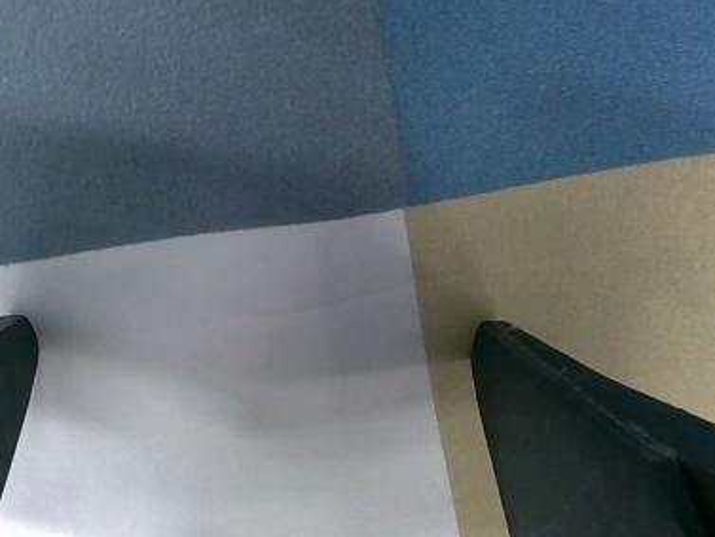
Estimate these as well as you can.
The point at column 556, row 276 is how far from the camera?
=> Around 14.3 centimetres
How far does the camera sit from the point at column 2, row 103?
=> Around 12.2 centimetres
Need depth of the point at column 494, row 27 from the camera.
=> Around 12.6 centimetres
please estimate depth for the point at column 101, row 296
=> Around 13.3 centimetres
